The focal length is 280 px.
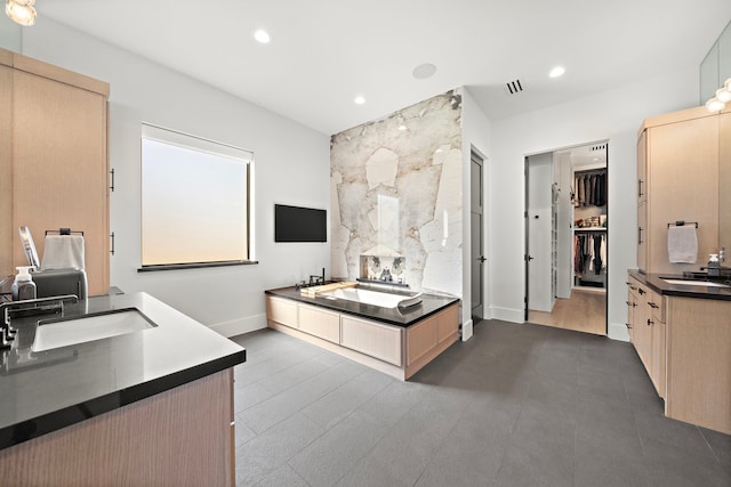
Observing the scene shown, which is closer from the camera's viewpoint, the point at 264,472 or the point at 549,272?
the point at 264,472

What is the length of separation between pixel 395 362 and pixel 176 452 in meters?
1.87

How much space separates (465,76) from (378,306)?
2745 mm

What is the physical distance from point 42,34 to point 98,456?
3361 millimetres

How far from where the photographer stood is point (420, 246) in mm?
3668

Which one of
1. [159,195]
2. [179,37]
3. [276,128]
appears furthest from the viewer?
[276,128]

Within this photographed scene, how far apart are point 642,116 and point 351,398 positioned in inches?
173

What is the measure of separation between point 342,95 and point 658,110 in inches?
143

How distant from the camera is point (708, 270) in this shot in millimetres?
2336

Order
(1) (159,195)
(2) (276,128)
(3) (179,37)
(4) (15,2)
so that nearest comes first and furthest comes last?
(4) (15,2), (3) (179,37), (1) (159,195), (2) (276,128)

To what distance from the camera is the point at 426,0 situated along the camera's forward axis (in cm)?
211

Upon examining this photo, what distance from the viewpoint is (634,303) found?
279 cm

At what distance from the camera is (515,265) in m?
4.05

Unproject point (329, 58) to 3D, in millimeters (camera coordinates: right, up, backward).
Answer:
(-366, 1884, -2803)

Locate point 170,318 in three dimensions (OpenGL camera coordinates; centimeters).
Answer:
(-92, -36, -130)

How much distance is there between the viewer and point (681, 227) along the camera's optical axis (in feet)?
8.57

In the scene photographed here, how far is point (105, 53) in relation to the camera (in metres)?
2.54

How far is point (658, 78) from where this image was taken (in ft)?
10.1

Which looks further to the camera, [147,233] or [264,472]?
[147,233]

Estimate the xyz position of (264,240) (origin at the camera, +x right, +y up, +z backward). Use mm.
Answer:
(-1407, 48, -3832)

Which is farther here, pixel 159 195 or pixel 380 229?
pixel 380 229

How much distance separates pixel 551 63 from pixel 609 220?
2022 mm

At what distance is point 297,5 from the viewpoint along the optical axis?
215 centimetres
